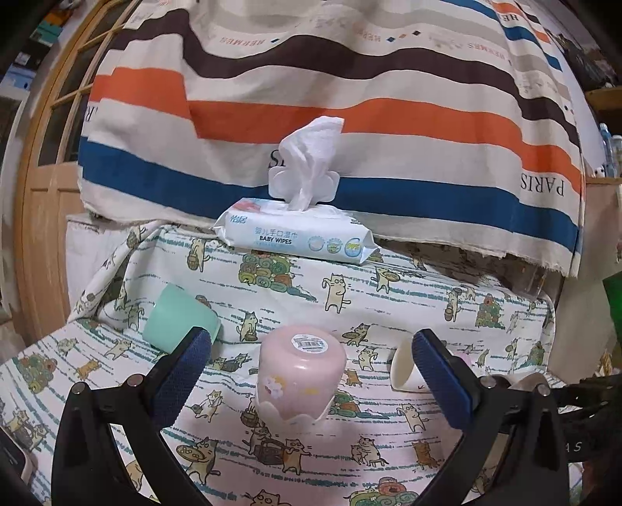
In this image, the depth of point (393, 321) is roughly 0.32 metres.
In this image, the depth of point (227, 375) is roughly 0.27 metres.
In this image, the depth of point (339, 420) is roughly 0.22 metres.
